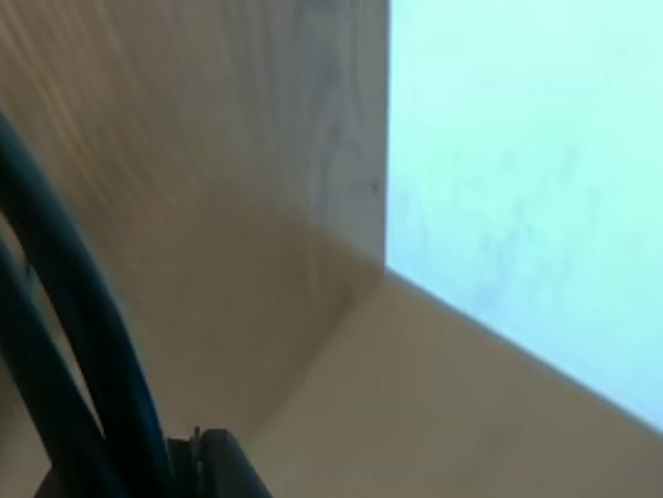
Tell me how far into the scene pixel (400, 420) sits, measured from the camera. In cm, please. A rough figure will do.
95cm
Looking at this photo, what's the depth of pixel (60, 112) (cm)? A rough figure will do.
34cm
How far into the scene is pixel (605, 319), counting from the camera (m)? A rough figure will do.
0.82m
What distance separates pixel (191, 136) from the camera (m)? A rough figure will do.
0.45m
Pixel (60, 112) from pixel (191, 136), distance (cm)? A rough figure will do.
12cm
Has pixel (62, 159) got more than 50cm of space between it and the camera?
No
